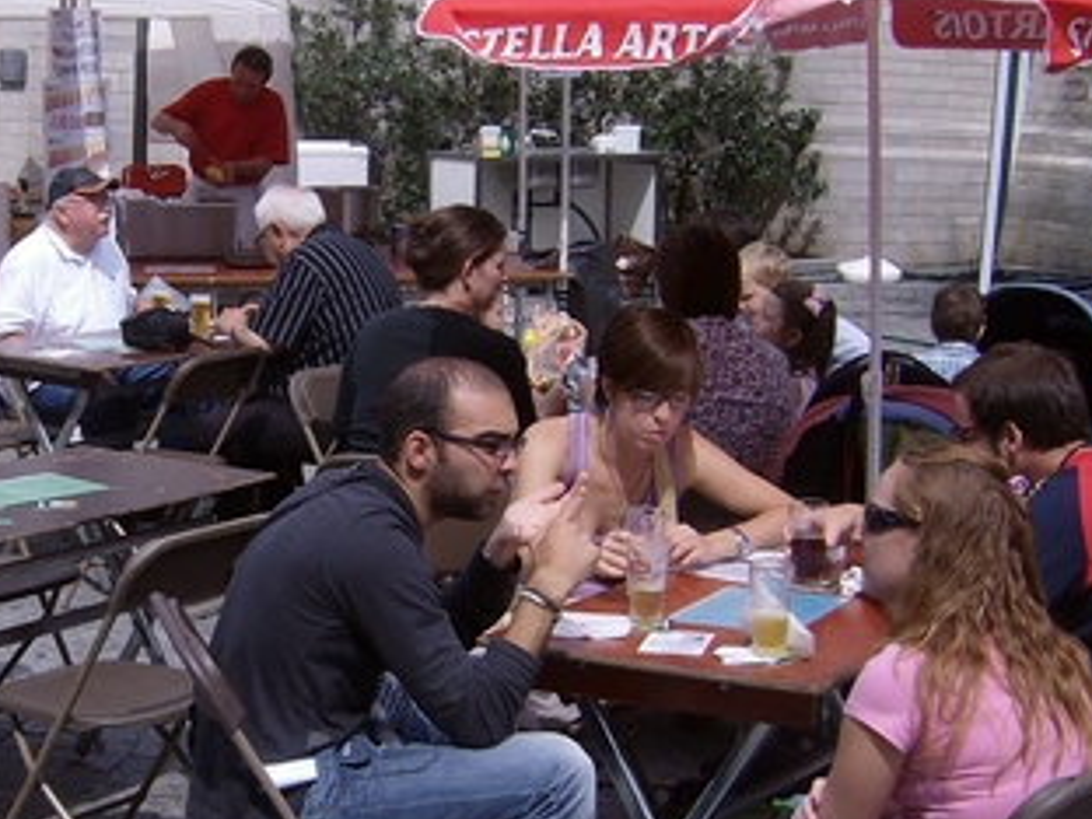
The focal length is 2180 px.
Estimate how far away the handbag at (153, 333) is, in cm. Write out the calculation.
Opposite edges: (120, 330), (190, 330)
Real size: about 24.5 cm
Apparent size = 190 - 120 = 70 px
Depth = focal length * real size / apparent size = 2180 * 24.5 / 70 = 763.0 cm
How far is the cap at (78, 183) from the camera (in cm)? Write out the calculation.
Opposite edges: (46, 197), (110, 181)
Real size: about 23.8 cm
Apparent size = sqrt((110 - 46)^2 + (197 - 181)^2) = 66 px
Depth = focal length * real size / apparent size = 2180 * 23.8 / 66 = 786.1 cm
